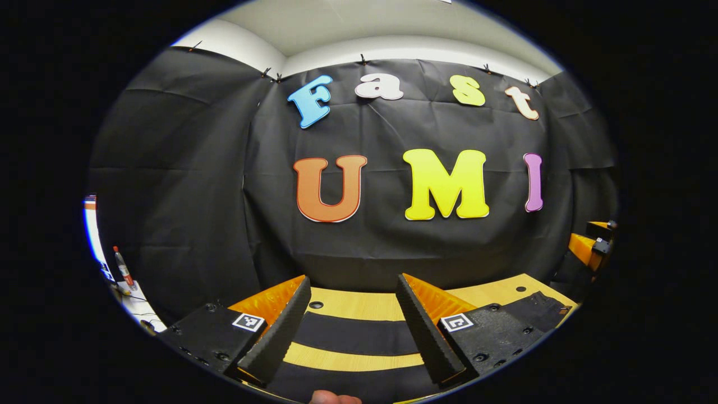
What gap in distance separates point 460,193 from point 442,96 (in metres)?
0.512

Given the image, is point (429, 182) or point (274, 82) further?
point (274, 82)

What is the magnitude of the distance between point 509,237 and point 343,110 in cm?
101.1

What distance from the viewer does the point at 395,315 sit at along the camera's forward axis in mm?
460

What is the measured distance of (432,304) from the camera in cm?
9.2

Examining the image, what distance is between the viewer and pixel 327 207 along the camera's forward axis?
70.6cm

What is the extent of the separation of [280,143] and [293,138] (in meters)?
0.072

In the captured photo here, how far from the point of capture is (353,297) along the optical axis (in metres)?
0.598

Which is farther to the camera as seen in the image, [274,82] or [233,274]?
[274,82]

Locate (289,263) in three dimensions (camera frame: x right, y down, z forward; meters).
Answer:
(-0.312, 0.296, 0.736)

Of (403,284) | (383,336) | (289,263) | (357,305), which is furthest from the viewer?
(289,263)

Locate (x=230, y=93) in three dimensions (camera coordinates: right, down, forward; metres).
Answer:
(-0.687, -0.683, 0.591)

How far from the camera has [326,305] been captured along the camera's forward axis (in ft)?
1.758

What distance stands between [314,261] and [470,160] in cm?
77.9

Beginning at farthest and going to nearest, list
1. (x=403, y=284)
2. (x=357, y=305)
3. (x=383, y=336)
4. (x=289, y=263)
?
(x=289, y=263), (x=357, y=305), (x=383, y=336), (x=403, y=284)

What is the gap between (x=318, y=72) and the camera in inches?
31.36

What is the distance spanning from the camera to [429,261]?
1.995 ft

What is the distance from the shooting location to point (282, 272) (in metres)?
0.752

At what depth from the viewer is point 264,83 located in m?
0.801

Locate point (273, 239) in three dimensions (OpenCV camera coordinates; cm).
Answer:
(-38.4, 17.5, 74.0)

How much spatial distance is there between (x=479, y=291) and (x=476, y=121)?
0.792 m

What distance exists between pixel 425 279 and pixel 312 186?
0.627 meters
